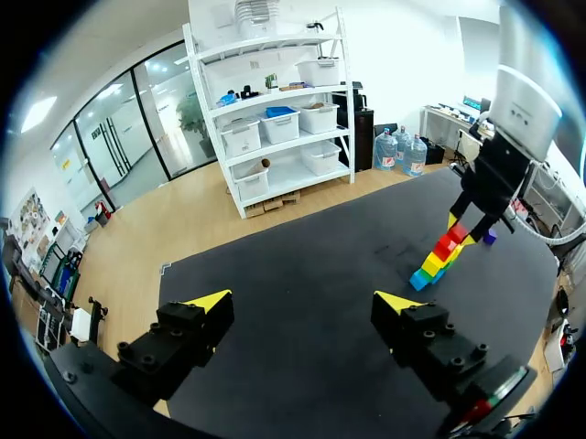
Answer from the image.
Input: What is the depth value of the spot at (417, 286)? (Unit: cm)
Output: 30.8 cm
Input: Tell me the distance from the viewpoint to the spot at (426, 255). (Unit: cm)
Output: 36.3 cm
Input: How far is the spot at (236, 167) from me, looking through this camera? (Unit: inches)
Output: 59.9 in
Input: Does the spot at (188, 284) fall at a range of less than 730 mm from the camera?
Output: yep
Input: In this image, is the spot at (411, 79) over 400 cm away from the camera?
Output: nope
